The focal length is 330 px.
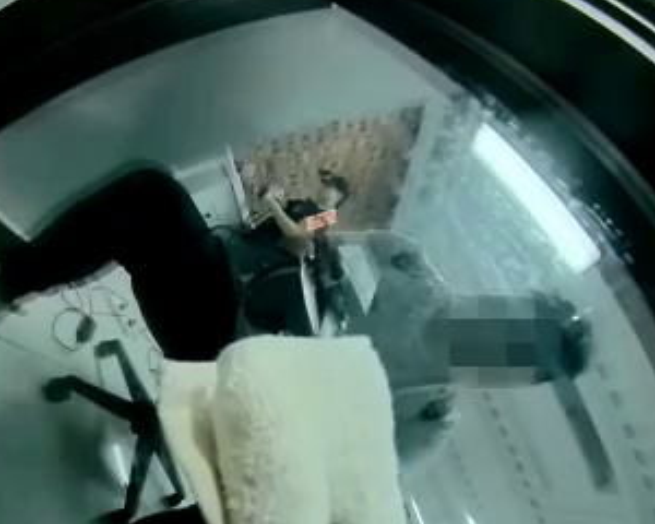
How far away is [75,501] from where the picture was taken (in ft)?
1.65

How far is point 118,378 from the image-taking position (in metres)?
0.95

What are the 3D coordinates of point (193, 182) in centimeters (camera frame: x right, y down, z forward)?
(-75.9, -49.1, 189.0)

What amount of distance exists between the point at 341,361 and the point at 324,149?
2.84 meters

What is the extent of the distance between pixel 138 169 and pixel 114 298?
0.93m

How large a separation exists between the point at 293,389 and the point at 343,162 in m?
3.02

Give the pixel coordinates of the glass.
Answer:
[549, 311]

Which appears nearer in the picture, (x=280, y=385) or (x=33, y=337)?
(x=280, y=385)

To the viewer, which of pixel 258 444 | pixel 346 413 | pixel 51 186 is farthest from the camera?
pixel 51 186

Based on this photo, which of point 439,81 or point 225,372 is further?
point 439,81

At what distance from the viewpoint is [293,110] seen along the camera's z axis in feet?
2.65

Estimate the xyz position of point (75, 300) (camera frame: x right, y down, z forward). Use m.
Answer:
(-0.872, 0.081, 0.970)

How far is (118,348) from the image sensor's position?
39.01 inches

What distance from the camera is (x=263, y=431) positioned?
0.08m

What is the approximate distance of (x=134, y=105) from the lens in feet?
2.01

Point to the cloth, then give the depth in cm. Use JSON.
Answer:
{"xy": [287, 466], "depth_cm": 7.4}

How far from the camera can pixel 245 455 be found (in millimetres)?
74

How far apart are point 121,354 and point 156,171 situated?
72.5cm

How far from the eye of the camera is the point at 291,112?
81.2 cm
